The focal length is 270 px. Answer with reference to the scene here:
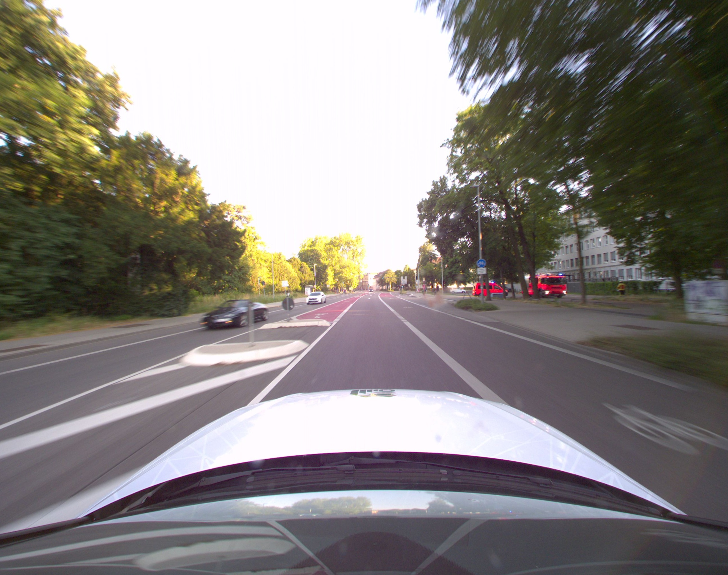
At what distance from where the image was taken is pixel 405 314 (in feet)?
52.2

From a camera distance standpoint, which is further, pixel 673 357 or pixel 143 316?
pixel 143 316

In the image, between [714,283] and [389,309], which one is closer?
[714,283]

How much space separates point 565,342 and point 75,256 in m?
20.0

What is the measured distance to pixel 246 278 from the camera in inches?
2059

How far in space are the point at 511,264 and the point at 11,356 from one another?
34.8 meters

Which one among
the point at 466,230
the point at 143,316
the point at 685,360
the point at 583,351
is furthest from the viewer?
the point at 466,230

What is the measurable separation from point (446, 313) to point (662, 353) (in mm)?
11590

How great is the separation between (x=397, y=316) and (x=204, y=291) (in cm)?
4488

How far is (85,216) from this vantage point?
14960mm

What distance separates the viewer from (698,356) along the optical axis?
4.40 m

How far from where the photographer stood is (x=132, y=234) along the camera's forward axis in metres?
13.6

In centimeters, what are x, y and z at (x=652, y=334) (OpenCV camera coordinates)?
(605, 103, 581)

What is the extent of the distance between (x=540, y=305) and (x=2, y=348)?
25.1 m

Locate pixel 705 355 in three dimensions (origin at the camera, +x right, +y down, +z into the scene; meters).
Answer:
(5.43, 1.10, 4.39)

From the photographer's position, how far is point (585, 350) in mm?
6593

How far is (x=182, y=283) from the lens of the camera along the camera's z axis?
19.0 m

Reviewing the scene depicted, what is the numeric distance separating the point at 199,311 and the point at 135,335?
10.4 metres

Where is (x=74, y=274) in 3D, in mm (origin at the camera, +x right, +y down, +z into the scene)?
(-14971, -563, 13857)

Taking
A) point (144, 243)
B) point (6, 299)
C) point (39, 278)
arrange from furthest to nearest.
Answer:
point (144, 243), point (39, 278), point (6, 299)

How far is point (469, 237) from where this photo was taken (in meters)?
25.9

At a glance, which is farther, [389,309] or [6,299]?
[389,309]

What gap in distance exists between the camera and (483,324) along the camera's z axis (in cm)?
1143
